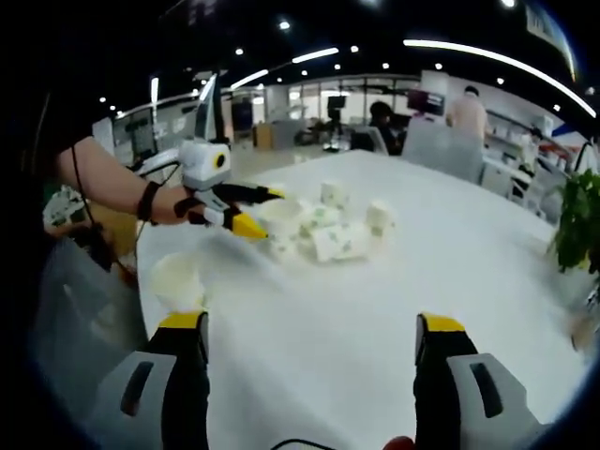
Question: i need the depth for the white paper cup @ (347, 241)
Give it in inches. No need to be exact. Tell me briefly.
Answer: The white paper cup @ (347, 241) sits 11 inches from the camera.

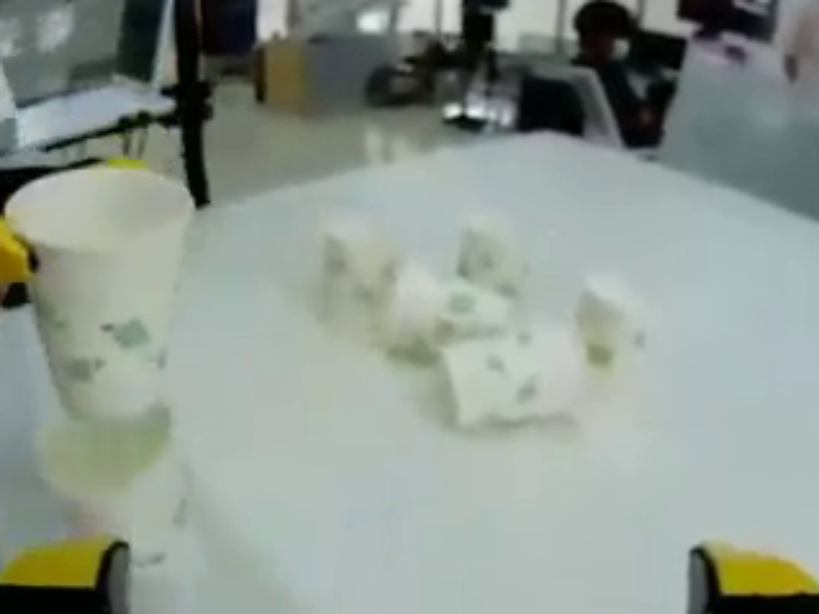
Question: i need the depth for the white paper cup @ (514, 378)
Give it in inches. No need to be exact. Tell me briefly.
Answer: The white paper cup @ (514, 378) sits 13 inches from the camera.

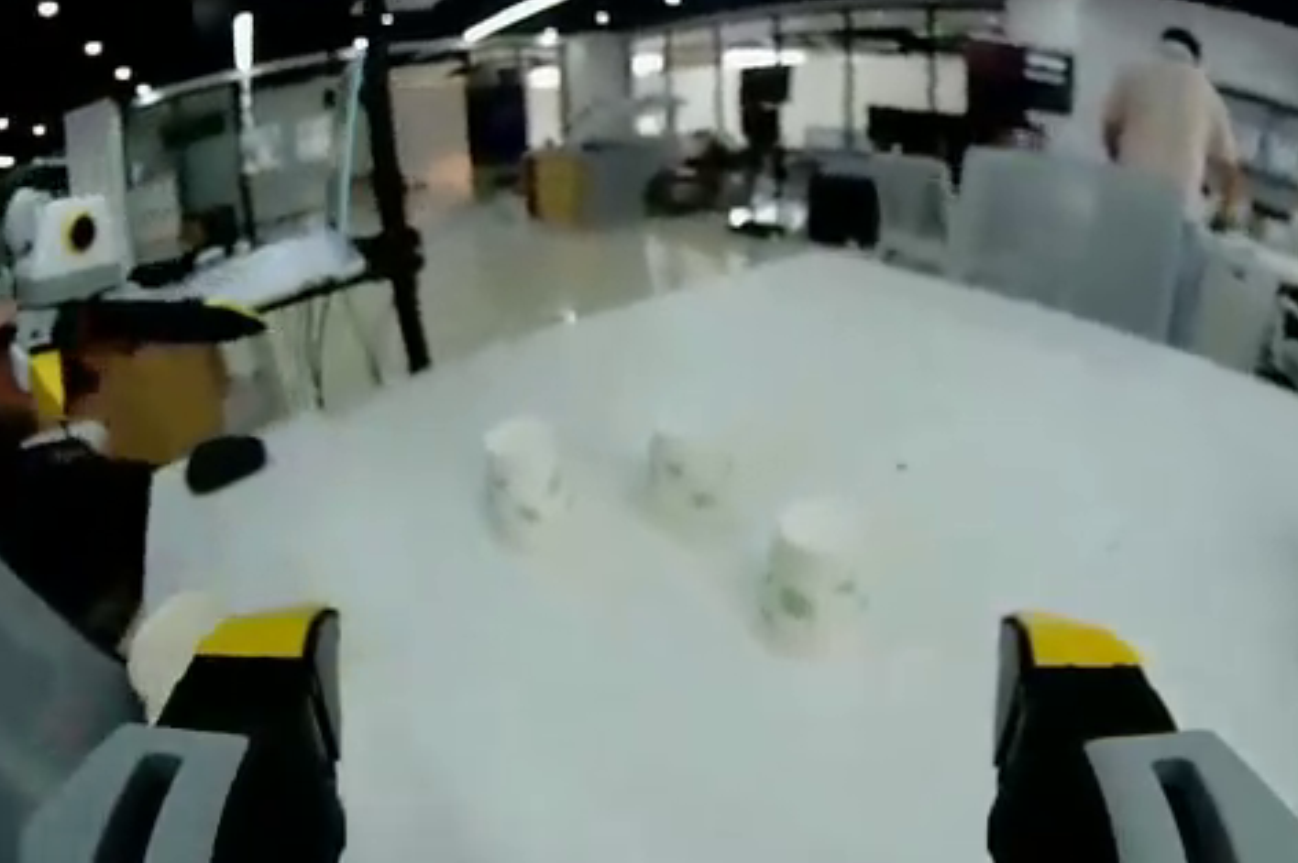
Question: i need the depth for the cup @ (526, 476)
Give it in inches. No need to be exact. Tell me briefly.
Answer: The cup @ (526, 476) sits 14 inches from the camera.

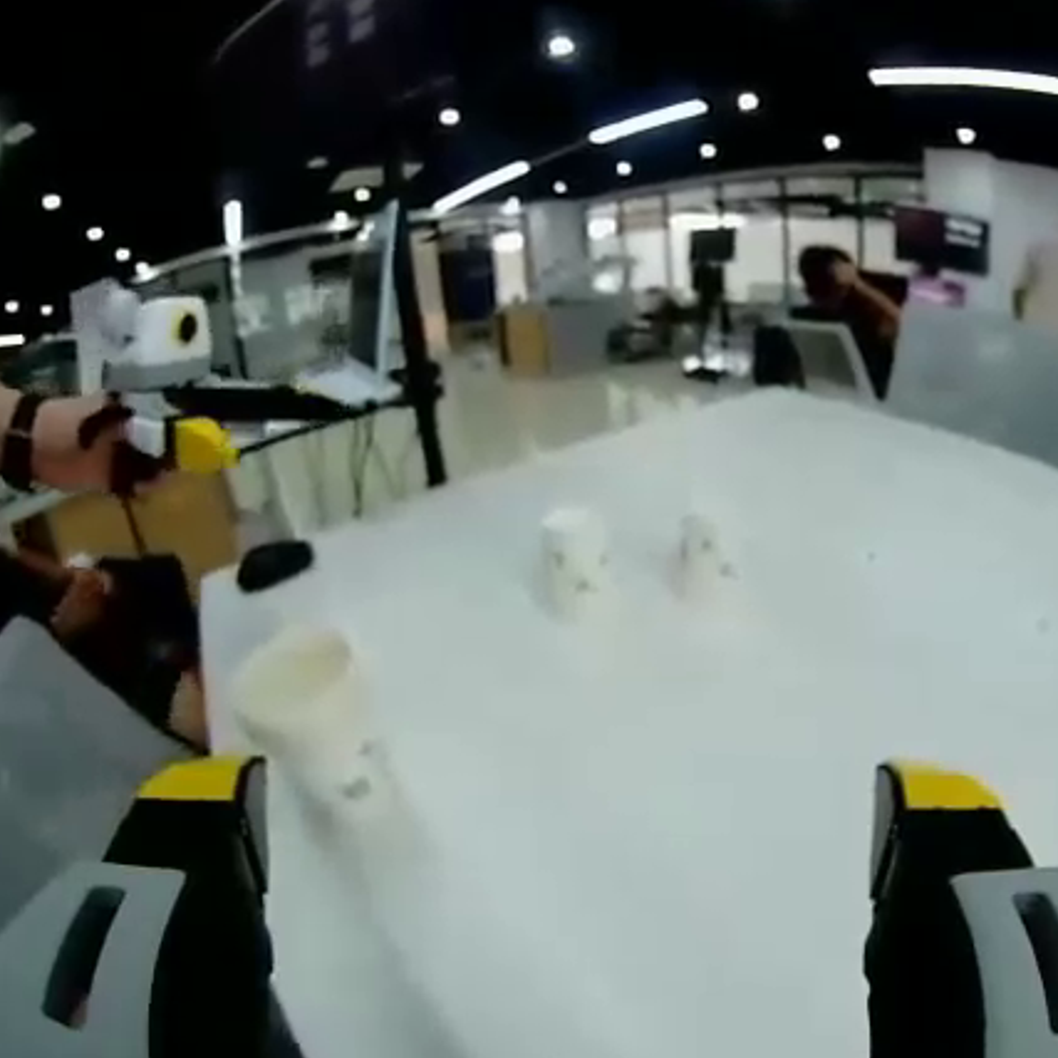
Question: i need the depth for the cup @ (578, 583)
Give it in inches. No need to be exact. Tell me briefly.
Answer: The cup @ (578, 583) sits 16 inches from the camera.

